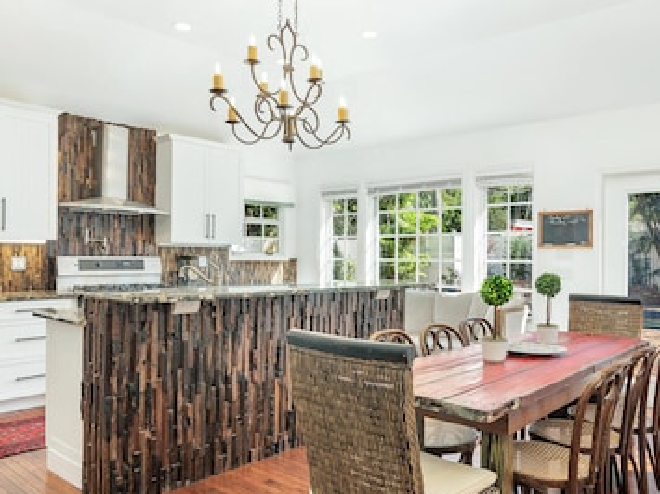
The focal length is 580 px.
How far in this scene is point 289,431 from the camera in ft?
12.6

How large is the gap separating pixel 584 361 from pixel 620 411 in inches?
27.5

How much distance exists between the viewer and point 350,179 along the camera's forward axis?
6.84 metres

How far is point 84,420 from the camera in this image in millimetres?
3058

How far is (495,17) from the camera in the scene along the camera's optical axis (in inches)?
156

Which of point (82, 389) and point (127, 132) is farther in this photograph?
point (127, 132)

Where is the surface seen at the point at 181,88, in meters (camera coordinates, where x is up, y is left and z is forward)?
(1.52, 1.41, 5.61)

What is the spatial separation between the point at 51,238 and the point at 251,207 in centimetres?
255

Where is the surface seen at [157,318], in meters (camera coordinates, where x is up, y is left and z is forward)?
(-0.38, 0.92, 3.14)

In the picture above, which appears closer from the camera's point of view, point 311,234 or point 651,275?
point 651,275

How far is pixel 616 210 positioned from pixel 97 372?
4.19 metres

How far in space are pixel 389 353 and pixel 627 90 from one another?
4.04 m

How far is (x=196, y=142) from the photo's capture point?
6.21 metres

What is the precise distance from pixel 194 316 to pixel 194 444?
28.3 inches

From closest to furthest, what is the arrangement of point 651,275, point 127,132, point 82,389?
point 82,389, point 651,275, point 127,132

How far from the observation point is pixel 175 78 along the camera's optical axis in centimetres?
543

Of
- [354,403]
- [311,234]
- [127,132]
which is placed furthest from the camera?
[311,234]

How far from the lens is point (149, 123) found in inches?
241

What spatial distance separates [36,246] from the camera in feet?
17.8

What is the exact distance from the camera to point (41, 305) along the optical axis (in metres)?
4.90

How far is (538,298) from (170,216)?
3.73m

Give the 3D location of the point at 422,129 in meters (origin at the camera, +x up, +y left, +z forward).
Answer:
(1.22, -0.97, 5.94)

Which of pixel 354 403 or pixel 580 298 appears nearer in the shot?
pixel 354 403
